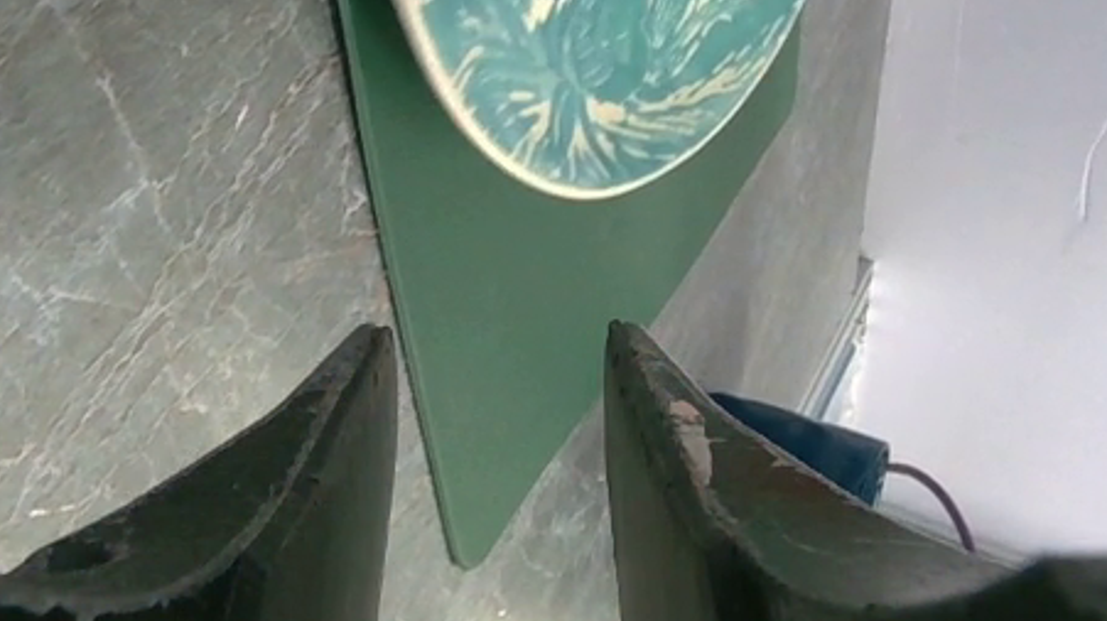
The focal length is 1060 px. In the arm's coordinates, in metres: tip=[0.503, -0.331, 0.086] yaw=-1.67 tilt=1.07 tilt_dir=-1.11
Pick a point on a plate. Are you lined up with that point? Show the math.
Plate: at (597, 8)
Going straight down, the gripper lands at: (151, 233)
Gap right in the image ≈ 0.124 m
Gap up in the image ≈ 0.018 m
Image right, in the arm's axes = (cos(yaw), sin(yaw)) = (cos(-1.67), sin(-1.67)) = (-0.099, -0.995)
Image up, in the arm's axes = (-sin(yaw), cos(yaw)) = (0.995, -0.099)
Move = gap right * image right + gap up * image up = 0.124 * (-0.099, -0.995) + 0.018 * (0.995, -0.099) = (0.006, -0.125) m
Target = tip + move = (0.503, -0.331) + (0.006, -0.125) = (0.509, -0.456) m
Distance to move = sqrt(0.006^2 + (-0.125)^2) = 0.125 m
Lined up (within 0.02 m)? 0.125 >= 0.02, so no
